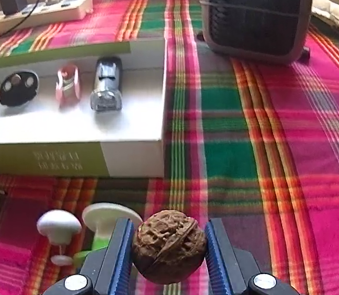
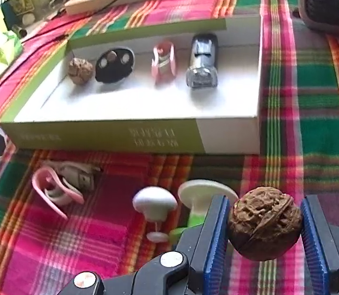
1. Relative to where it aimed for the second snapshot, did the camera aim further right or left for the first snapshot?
right
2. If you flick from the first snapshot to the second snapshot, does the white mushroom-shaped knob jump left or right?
right
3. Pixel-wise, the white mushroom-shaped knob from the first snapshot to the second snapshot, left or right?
right
